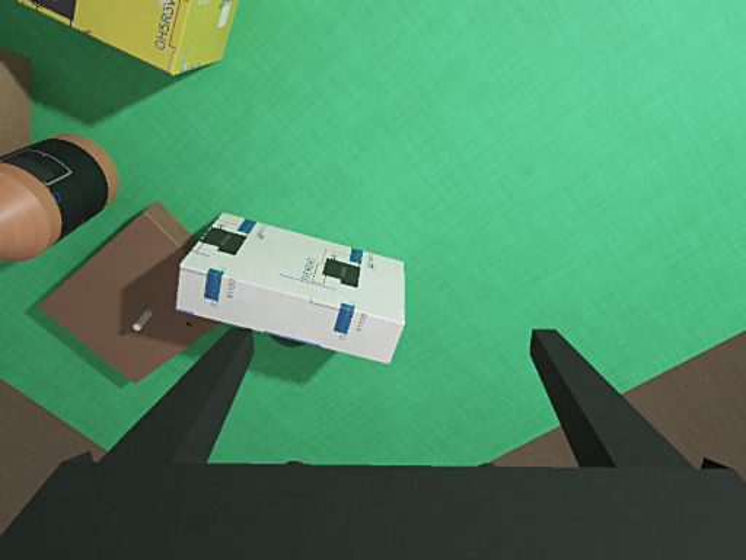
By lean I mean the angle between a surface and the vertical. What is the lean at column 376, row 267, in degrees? 0
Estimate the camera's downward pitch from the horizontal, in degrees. 61
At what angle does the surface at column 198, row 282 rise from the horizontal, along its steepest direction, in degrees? 0
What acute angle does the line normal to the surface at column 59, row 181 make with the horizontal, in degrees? 0
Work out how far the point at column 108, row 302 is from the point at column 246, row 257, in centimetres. 13.6
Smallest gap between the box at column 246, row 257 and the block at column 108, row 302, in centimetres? 0.5
